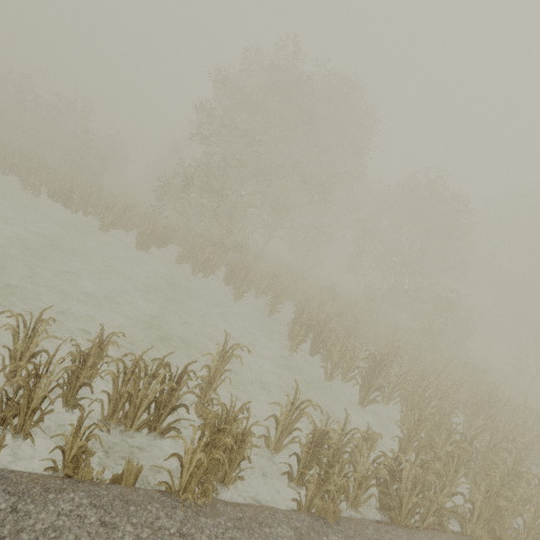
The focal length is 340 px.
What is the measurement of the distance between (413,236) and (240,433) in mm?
24280

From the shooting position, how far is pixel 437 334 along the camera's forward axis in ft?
72.6

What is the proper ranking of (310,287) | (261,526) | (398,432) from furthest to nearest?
(310,287) > (398,432) > (261,526)

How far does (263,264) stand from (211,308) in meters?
11.8

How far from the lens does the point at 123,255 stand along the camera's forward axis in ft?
55.2

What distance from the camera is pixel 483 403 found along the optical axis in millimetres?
13339

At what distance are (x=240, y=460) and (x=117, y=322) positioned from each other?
20.9ft

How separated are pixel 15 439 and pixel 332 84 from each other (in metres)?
24.3

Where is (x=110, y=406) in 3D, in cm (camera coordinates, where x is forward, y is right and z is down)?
(639, -298, 252)

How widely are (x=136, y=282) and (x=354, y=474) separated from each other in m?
11.0

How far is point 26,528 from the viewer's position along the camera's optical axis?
3.90 meters

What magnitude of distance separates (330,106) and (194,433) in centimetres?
2369

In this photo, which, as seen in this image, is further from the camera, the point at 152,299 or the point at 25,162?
the point at 25,162

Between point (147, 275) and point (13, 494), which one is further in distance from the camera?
point (147, 275)

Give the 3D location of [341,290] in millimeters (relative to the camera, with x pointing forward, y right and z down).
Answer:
(32318, 6767, 1817)

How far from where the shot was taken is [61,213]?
64.0 ft

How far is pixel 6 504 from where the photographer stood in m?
4.03

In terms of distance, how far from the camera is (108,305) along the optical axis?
11469mm

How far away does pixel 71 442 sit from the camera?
5.22 meters

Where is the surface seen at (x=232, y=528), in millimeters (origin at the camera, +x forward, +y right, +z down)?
(4994, -543, 3642)

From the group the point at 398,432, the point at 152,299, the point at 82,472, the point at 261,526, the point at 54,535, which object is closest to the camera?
the point at 54,535

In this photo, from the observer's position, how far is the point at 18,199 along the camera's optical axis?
738 inches

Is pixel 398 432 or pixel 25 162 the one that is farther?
pixel 25 162
